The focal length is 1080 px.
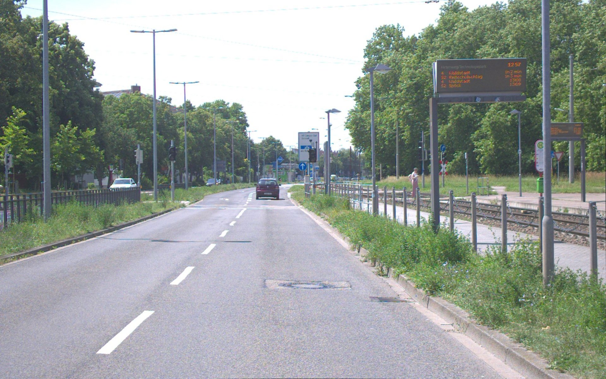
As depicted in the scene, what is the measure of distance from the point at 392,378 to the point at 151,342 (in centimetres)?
277

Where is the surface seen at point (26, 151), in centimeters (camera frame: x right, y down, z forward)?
(-1861, -228, 7335)

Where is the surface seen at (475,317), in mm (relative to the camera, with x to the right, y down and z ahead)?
(1741, 1309, 10803)

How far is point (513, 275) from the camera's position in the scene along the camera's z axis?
1298cm

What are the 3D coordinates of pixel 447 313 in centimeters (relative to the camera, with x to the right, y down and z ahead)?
(162, 140, 1196)

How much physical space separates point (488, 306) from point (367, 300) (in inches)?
110

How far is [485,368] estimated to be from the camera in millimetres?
8833

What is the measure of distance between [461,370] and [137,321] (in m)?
4.17

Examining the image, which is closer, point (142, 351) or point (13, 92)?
point (142, 351)

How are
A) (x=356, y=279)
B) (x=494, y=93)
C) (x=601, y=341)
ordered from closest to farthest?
1. (x=601, y=341)
2. (x=356, y=279)
3. (x=494, y=93)

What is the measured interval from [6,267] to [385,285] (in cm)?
645

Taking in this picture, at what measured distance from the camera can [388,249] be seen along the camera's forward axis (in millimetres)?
18454

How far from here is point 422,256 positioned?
15.9 m

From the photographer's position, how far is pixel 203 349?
9.83 m

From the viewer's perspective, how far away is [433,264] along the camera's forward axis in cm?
1492

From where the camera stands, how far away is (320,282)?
1645 centimetres

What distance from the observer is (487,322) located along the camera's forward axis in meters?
10.1

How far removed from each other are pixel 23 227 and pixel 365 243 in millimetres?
7214

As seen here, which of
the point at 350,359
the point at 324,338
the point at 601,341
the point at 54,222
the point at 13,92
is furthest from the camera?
the point at 13,92

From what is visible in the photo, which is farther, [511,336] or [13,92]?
[13,92]

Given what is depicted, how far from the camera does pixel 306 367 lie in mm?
8826

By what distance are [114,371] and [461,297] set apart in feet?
16.8

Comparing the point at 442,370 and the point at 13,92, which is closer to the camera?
the point at 442,370
